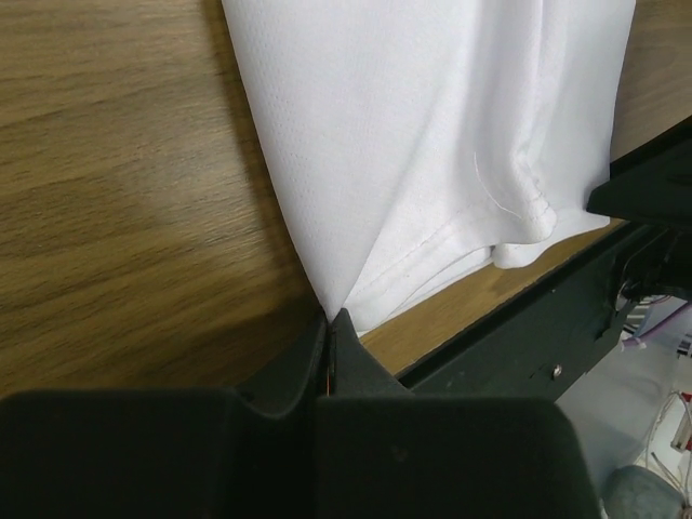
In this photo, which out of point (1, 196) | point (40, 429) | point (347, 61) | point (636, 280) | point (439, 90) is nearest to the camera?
point (40, 429)

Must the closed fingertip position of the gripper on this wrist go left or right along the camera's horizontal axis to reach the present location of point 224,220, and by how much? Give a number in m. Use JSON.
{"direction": "left", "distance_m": 0.028}

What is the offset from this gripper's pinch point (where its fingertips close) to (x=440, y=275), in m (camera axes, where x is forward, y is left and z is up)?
(0.032, -0.045, 0.014)

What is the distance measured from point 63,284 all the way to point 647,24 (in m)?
0.31

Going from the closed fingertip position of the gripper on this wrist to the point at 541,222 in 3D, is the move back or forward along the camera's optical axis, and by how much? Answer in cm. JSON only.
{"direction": "forward", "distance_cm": 2.3}

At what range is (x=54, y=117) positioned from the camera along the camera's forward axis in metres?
0.09

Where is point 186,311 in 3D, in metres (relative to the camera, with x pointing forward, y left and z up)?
(0.119, 0.046, -0.013)

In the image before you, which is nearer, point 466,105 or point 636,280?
point 466,105

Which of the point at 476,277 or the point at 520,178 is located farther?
the point at 476,277

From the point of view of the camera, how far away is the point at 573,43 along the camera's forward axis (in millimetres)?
185

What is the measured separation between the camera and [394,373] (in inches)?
7.69

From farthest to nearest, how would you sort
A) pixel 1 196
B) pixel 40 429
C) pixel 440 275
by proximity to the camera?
pixel 440 275 > pixel 1 196 > pixel 40 429

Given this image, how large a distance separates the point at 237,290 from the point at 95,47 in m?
0.07

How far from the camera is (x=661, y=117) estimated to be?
298mm

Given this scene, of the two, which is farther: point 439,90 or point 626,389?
point 626,389

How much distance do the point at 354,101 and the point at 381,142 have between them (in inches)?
0.64

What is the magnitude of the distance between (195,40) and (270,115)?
0.02m

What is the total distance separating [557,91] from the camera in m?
0.18

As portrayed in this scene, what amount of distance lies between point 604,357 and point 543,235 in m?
0.30

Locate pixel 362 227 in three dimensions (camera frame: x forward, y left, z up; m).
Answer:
(0.138, -0.005, 0.012)

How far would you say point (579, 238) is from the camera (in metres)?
0.28

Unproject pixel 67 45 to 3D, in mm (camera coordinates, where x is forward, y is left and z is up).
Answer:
(84, 56, 44)

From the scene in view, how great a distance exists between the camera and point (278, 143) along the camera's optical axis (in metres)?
0.11

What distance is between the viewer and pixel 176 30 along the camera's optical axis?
3.70 inches

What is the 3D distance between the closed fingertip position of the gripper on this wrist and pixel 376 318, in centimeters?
1.9

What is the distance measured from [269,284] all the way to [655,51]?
28.0 centimetres

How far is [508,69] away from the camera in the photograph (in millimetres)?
153
